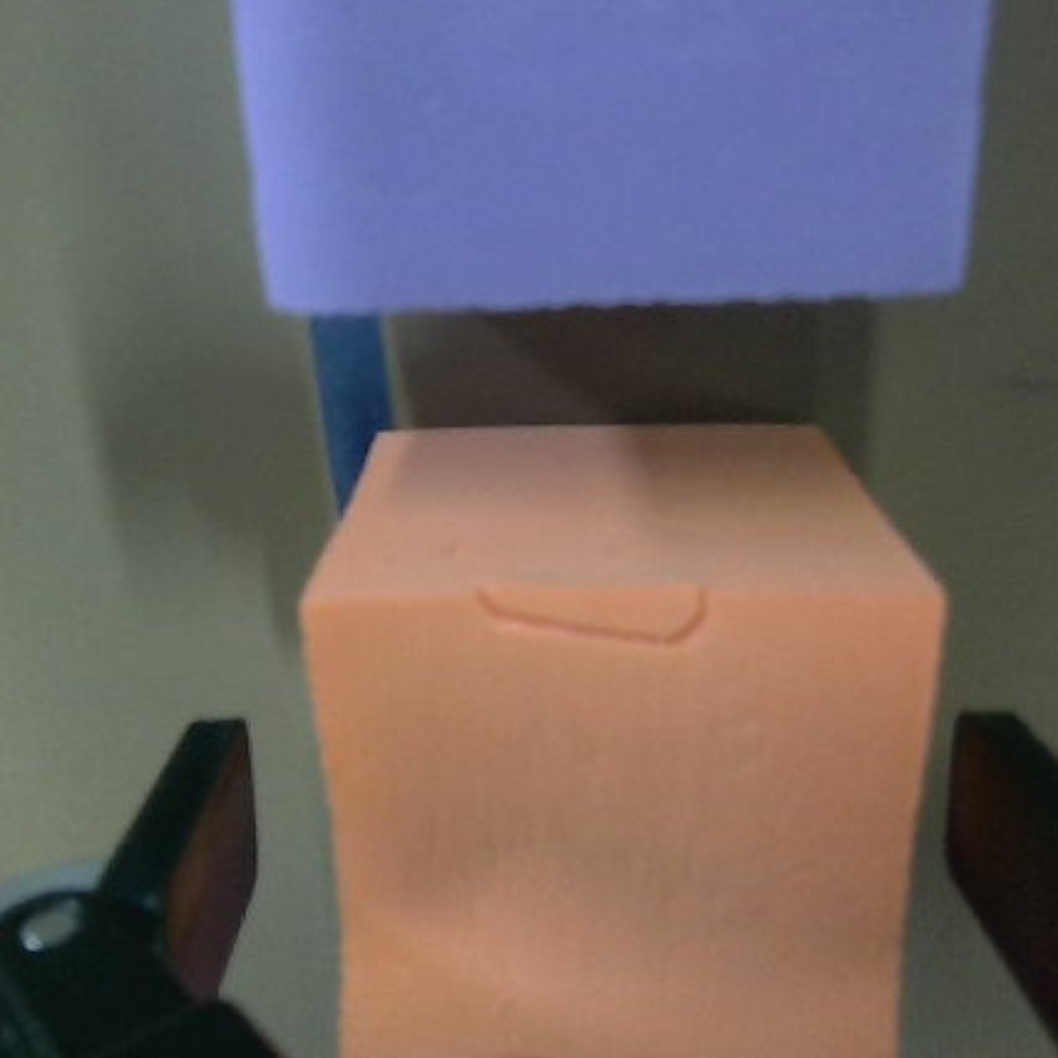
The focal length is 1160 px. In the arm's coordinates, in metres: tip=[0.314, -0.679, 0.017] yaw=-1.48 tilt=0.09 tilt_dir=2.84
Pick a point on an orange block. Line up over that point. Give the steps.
Orange block: pixel (619, 736)
Going straight down, the gripper lands at: (600, 740)
Gap right in the image ≈ 0.001 m
Gap up in the image ≈ 0.025 m
Image right, in the arm's axes = (cos(yaw), sin(yaw)) = (cos(-1.48), sin(-1.48)) = (0.091, -0.996)
Image up, in the arm's axes = (-sin(yaw), cos(yaw)) = (0.996, 0.091)
Move = gap right × image right + gap up × image up = 0.001 × (0.091, -0.996) + 0.025 × (0.996, 0.091) = (0.025, 0.001) m
Goal = tip + move = (0.314, -0.679) + (0.025, 0.001) = (0.339, -0.678) m
Length of the move = √(0.025² + 0.001²) = 0.025 m
Lined up before moving (within 0.02 m)? 0.025 ≥ 0.02, so no
